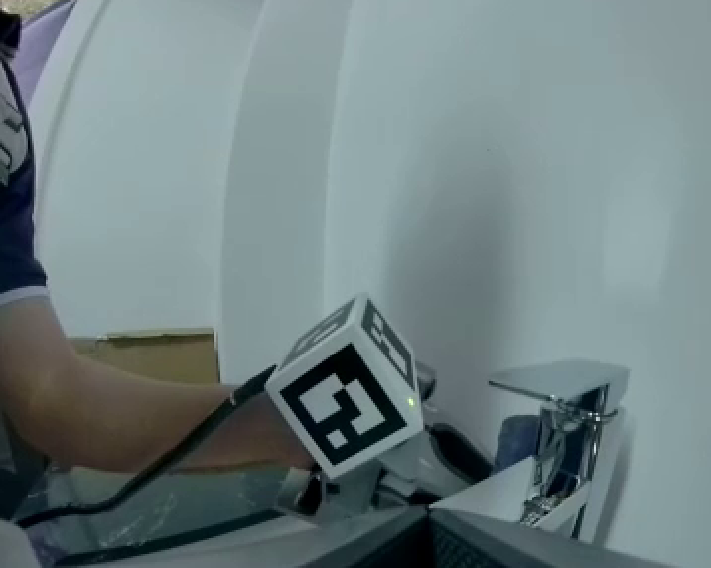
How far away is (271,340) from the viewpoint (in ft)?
1.909

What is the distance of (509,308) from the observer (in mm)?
254

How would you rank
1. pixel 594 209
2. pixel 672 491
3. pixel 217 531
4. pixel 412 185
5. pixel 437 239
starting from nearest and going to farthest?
pixel 672 491 < pixel 594 209 < pixel 217 531 < pixel 437 239 < pixel 412 185

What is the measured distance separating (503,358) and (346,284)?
345 mm

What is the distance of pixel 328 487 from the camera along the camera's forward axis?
151mm

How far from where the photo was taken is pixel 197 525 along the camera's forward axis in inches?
9.25

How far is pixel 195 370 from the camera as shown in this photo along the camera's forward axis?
73.1 centimetres

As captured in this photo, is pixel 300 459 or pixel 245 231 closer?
pixel 300 459

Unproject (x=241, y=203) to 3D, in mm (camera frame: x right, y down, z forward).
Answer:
(-215, -154, 586)

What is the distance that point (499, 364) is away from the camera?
25.4cm

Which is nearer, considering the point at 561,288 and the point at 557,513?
the point at 557,513

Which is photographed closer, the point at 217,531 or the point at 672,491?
the point at 672,491

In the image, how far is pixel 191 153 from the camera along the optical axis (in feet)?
2.672

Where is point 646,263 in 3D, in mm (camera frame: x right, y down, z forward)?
(199, -29, 154)

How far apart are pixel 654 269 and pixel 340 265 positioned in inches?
19.25

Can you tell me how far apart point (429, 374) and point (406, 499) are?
0.284ft

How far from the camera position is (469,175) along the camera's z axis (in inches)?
12.49

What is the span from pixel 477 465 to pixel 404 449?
0.096m

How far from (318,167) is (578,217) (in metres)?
0.542

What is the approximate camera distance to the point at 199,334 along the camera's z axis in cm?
75.1

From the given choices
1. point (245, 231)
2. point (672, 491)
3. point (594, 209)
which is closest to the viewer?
point (672, 491)

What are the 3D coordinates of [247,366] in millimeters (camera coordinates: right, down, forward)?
(-210, 147, 559)

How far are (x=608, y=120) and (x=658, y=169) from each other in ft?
0.208
